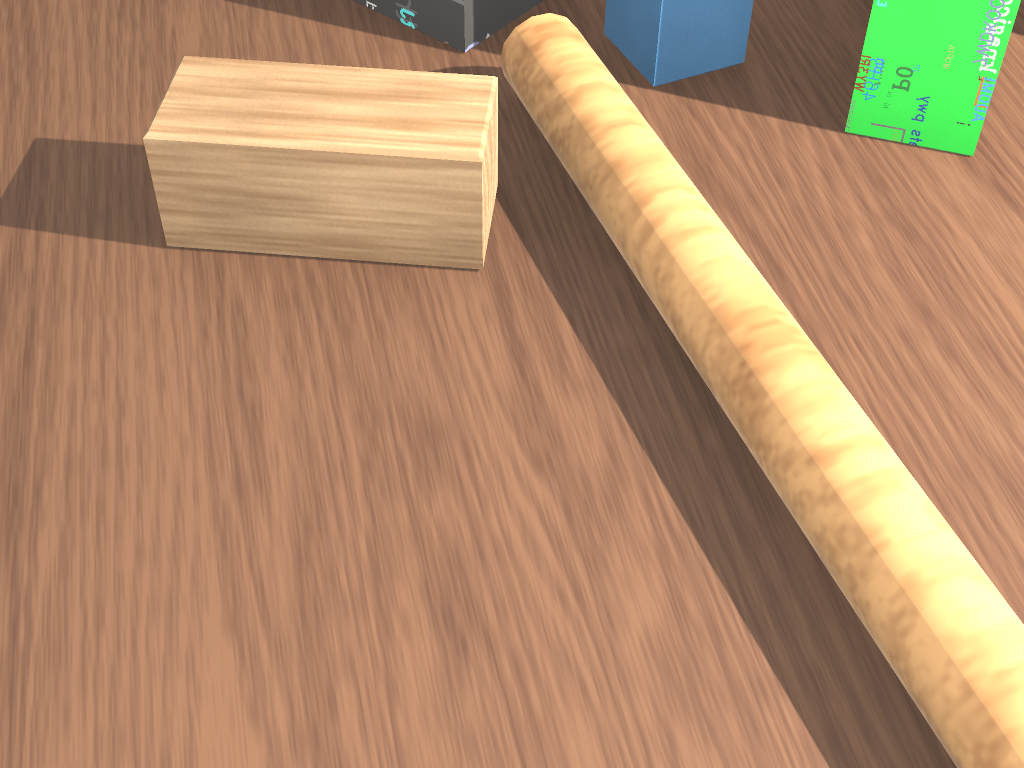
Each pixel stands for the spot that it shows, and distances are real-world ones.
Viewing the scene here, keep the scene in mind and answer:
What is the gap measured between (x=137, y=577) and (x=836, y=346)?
0.565ft

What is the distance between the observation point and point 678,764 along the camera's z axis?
0.26 meters

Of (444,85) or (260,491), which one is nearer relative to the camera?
(260,491)

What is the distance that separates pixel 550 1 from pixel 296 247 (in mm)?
144

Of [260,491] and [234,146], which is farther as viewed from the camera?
[234,146]

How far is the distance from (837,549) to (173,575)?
5.36 inches

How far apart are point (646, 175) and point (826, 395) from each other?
8.2 centimetres

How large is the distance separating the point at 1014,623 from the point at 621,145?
6.17 inches

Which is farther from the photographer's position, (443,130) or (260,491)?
(443,130)

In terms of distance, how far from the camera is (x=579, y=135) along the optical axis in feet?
1.19

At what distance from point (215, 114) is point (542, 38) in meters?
0.10

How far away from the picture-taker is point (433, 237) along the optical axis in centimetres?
34.9

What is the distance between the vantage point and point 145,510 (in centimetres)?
30.1

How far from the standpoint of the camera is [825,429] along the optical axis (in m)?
0.28

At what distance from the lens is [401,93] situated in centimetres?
34.8

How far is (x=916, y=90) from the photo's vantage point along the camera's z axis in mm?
382

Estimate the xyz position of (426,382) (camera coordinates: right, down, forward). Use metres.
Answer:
(-0.020, 0.000, 0.329)

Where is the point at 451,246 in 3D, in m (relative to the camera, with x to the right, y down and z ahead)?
(-0.015, -0.035, 0.351)

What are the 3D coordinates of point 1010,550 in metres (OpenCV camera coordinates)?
(0.106, 0.036, 0.296)

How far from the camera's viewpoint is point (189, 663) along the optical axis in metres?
0.28

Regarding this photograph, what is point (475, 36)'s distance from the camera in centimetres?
42.5
